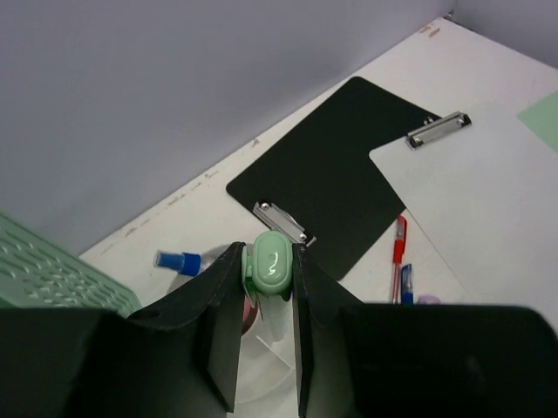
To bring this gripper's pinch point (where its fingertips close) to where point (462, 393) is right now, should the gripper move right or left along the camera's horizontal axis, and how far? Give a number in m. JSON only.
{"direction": "right", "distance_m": 0.022}

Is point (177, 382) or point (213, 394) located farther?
point (213, 394)

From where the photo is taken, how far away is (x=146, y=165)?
455 millimetres

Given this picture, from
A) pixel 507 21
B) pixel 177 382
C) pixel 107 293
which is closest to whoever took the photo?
pixel 177 382

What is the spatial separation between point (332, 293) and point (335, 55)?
0.53 meters

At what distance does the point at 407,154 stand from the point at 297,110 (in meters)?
0.19

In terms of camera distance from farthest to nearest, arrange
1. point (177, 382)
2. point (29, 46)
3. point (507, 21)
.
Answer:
point (507, 21), point (29, 46), point (177, 382)

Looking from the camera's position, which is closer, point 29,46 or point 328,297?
point 328,297

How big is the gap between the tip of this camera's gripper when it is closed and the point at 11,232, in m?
0.23

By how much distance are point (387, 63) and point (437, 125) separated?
0.560 ft

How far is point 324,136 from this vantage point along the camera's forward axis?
20.82 inches

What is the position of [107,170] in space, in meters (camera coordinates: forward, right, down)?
(0.423, -0.217, -0.054)

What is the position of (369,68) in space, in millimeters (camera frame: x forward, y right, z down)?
(594, 154, -254)

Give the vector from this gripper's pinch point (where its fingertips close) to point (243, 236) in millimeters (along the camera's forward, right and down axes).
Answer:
(313, -45, 15)

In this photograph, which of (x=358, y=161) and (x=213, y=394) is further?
(x=358, y=161)

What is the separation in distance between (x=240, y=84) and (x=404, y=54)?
32.5cm

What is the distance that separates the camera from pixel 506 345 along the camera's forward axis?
32 mm

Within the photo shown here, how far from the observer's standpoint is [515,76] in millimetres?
540

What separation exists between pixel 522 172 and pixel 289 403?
41.5cm

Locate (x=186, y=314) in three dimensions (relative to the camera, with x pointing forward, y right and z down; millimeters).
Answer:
(73, -20, 22)

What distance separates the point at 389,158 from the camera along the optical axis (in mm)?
493

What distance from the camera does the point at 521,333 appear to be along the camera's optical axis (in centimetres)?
3.3

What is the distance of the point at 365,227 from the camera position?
443 mm

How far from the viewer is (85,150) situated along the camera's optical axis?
1.274 ft

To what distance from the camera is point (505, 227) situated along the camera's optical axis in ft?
1.37

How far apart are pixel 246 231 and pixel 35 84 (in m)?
0.28

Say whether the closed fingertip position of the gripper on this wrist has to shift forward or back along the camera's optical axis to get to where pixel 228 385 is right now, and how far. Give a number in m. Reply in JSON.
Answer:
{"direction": "back", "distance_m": 0.046}
